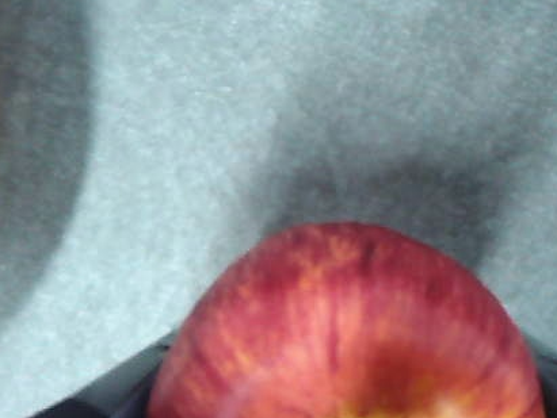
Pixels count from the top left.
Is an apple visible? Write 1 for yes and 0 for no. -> 1
